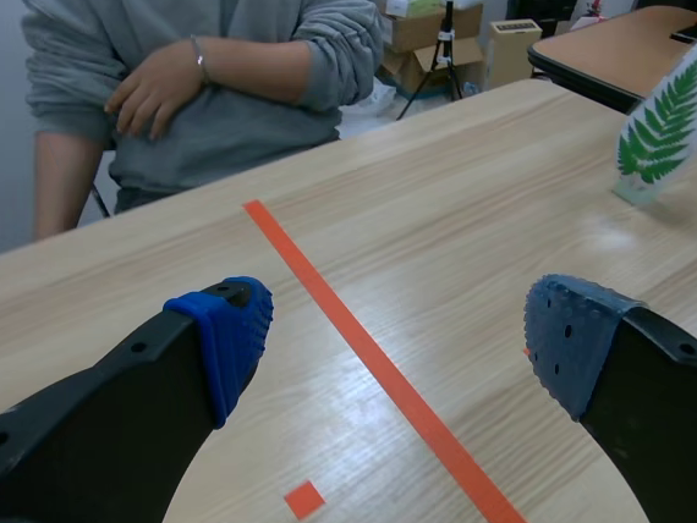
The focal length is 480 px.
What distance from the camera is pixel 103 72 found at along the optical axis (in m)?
0.682

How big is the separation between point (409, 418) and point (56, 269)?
37.8cm

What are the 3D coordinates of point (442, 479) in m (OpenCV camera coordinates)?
(0.063, 0.148, 0.318)

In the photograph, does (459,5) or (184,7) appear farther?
(459,5)

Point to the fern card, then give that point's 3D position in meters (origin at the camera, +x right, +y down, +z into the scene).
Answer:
[665, 124], at (0.328, -0.142, 0.488)

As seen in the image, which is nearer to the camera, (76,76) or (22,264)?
(22,264)

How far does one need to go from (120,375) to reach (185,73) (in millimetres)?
691

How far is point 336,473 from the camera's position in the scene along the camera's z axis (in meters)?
0.324

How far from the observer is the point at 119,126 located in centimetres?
70.0

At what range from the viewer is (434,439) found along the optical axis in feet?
1.114

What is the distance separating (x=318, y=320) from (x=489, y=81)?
1863mm

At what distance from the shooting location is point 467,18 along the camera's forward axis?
2.407 metres

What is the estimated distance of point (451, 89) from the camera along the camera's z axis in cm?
255.5

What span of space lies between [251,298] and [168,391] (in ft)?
0.109

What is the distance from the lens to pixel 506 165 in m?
0.597

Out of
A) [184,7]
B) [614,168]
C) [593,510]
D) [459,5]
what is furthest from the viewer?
[459,5]

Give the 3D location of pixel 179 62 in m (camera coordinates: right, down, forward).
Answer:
(-0.233, -0.274, 0.675)

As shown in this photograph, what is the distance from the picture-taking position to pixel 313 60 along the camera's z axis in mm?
725
